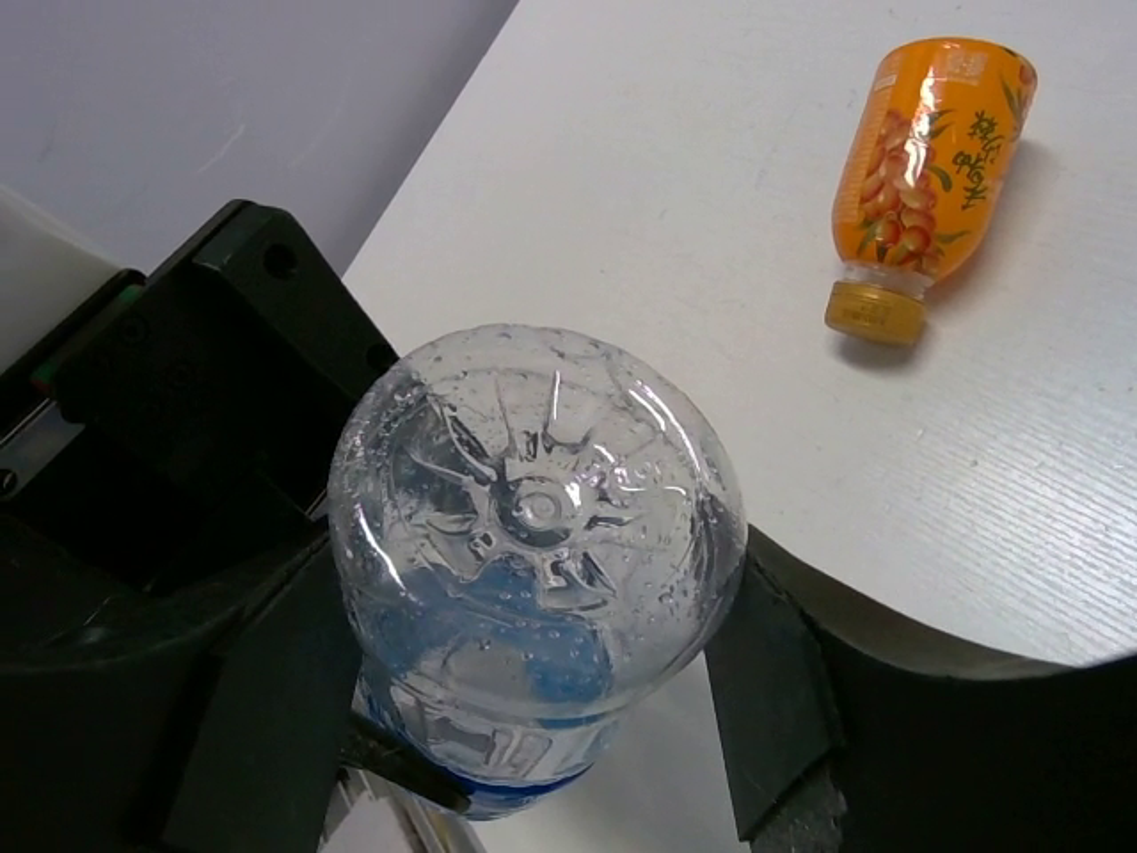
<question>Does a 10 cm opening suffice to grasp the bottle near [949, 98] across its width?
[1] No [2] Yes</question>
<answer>2</answer>
